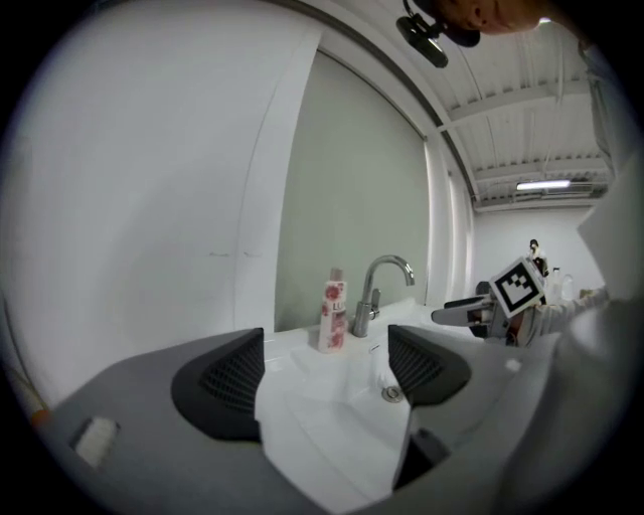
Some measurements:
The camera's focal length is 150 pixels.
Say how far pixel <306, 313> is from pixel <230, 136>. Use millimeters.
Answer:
598 millimeters
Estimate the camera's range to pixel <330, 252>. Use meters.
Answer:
0.616 meters
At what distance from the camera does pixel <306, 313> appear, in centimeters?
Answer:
55.0 centimeters
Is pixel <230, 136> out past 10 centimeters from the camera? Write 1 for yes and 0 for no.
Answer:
1
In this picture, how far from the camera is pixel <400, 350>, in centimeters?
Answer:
7.3 centimeters
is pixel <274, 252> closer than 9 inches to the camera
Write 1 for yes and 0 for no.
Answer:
0
